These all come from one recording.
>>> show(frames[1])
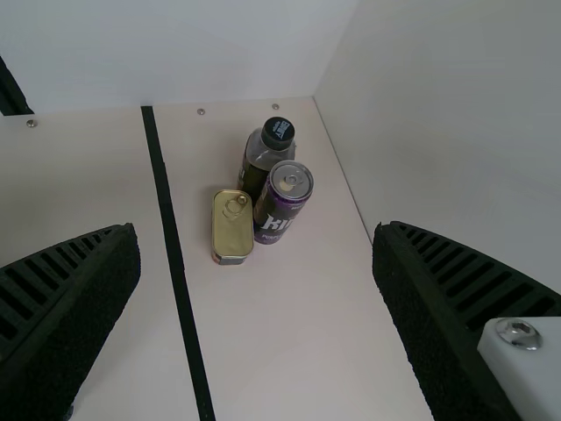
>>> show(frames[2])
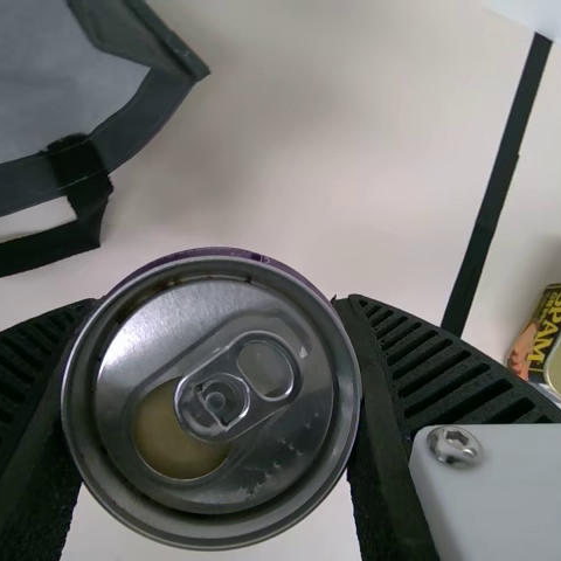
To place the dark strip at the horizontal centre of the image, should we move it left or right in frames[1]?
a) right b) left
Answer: a) right
